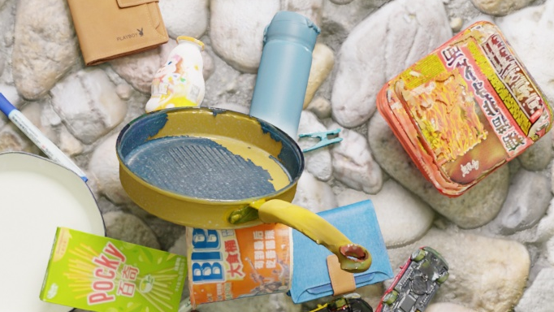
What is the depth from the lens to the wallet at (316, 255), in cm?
91.3
